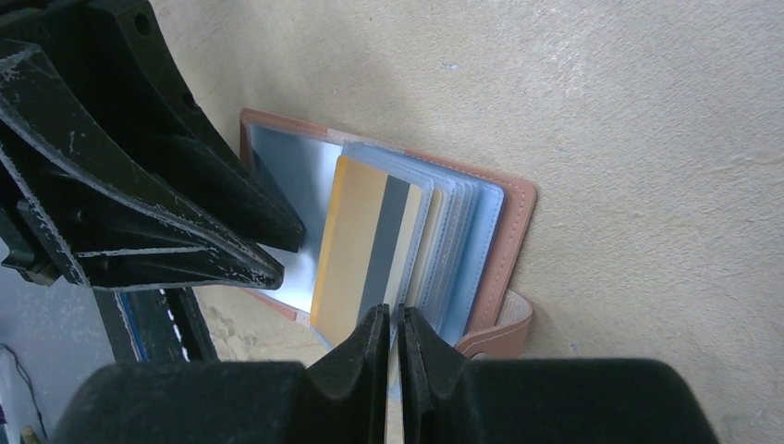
If this photo were rotated 360 degrees, which side would the card holder at <521, 231> be on, left or right? Answer in JSON.
Answer:
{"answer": "right"}
Would cropping away the right half of the photo leave the part of the card holder at <521, 231> in it? Answer in JSON.
Answer:
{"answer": "no"}
